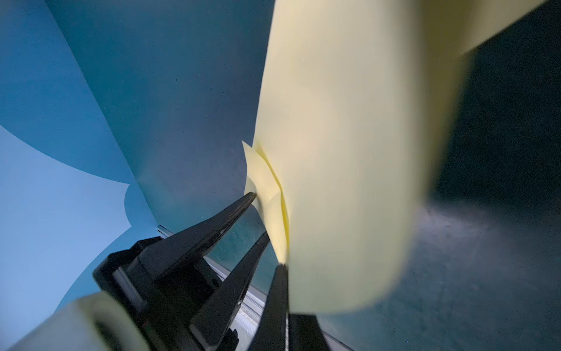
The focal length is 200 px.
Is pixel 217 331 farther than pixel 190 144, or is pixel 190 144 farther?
pixel 190 144

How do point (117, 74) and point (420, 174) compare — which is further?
point (117, 74)

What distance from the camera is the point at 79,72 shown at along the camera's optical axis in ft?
1.80

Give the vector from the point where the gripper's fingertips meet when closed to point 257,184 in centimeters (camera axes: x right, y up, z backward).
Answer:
(-1.8, 3.5, -6.2)

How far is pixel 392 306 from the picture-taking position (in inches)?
5.11

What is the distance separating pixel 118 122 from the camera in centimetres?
48.3

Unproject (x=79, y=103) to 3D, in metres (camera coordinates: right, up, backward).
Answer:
(-0.569, 0.155, -0.553)

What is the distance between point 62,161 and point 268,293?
0.75 m

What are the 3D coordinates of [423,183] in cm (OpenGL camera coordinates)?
(6.6, -0.9, -9.1)

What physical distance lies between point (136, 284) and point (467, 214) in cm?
17.2

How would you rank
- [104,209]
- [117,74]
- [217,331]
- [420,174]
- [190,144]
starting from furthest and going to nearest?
1. [104,209]
2. [117,74]
3. [190,144]
4. [217,331]
5. [420,174]

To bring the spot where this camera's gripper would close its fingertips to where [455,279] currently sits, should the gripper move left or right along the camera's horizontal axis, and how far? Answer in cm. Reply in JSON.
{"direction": "right", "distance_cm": 8.8}

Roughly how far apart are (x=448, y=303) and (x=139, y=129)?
1.552 feet

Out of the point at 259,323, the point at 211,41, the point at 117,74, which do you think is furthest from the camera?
the point at 117,74

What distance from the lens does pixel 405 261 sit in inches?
4.40

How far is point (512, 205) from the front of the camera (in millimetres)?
74

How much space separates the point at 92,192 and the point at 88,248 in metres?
0.15

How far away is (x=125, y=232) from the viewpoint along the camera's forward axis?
629 mm

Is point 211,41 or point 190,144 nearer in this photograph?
point 211,41

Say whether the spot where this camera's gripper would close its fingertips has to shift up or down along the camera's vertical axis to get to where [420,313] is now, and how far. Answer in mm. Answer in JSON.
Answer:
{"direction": "down", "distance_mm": 35}

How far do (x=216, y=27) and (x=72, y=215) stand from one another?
0.71m

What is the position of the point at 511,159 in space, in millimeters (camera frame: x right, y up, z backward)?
(82, 1, -70)

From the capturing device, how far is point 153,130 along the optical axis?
12.58 inches

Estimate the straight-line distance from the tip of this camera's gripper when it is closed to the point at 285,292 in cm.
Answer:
2.0

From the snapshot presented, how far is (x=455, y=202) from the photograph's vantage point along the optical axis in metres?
0.09

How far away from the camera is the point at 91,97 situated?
0.56 m
